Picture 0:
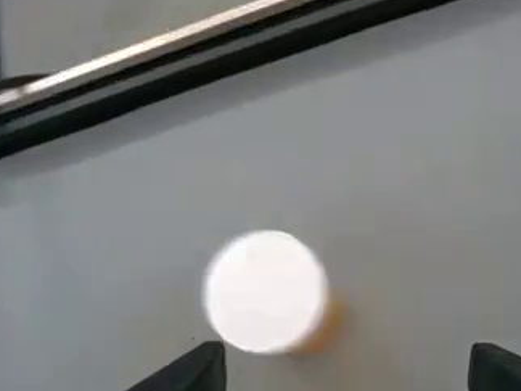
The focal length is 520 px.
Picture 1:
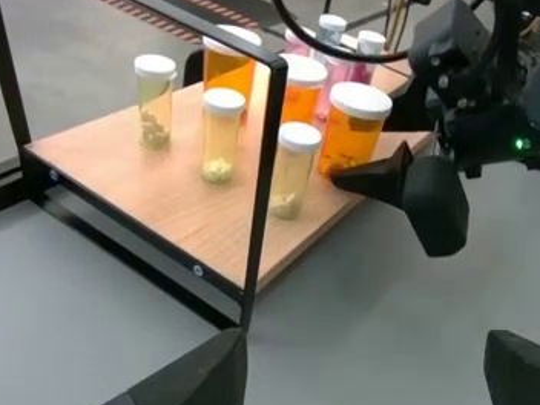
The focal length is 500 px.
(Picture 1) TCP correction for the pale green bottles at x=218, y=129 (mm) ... 81 to the left / 27 up
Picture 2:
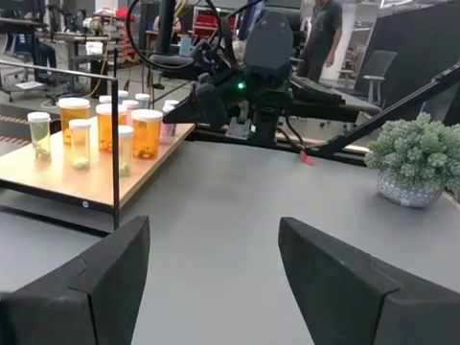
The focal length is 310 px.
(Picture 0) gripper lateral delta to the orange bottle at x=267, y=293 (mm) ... 23 to the left
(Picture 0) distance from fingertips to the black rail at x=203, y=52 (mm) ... 221
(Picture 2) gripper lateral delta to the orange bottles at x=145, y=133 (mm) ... 73 to the left
